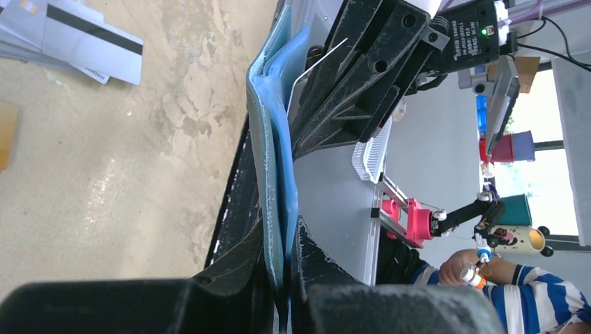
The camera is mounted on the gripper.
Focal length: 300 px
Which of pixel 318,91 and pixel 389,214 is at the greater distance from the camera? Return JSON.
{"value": "pixel 389,214"}
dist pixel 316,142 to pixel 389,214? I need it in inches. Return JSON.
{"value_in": 31.5}
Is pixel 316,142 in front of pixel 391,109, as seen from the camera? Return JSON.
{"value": true}
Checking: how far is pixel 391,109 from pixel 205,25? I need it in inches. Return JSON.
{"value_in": 13.1}
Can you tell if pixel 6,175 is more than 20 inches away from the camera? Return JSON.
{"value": false}
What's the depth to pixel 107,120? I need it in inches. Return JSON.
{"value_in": 12.5}
